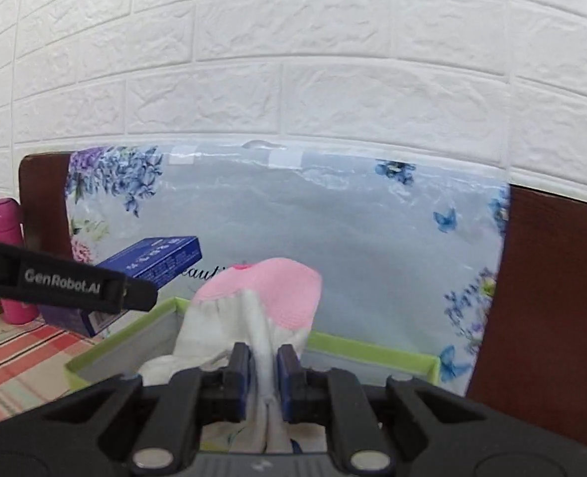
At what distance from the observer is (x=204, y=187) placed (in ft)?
1.120

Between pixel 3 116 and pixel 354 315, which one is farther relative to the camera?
pixel 3 116

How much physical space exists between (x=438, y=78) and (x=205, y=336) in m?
0.265

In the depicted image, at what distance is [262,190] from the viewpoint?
323 mm

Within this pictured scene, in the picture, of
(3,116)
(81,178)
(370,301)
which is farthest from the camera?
(3,116)

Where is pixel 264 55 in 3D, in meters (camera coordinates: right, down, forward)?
(-0.024, -0.172, 0.317)

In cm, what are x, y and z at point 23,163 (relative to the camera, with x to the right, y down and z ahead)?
(-42.2, -12.7, 46.3)

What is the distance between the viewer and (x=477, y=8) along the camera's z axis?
24.1cm

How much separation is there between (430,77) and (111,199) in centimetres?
35.2

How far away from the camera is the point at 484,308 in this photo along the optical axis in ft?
0.907

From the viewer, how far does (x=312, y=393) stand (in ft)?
0.297

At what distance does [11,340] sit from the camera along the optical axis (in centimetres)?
40.1

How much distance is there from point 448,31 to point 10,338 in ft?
2.108

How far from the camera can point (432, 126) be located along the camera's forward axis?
283 millimetres

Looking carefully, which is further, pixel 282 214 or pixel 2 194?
pixel 2 194

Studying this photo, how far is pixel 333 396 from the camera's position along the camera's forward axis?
8.0cm

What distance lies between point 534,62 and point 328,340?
31.0cm

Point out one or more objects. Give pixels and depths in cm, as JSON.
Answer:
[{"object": "green box", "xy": [120, 355], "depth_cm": 30.5}, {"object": "plaid-clothed table", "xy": [11, 378], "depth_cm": 32.6}]
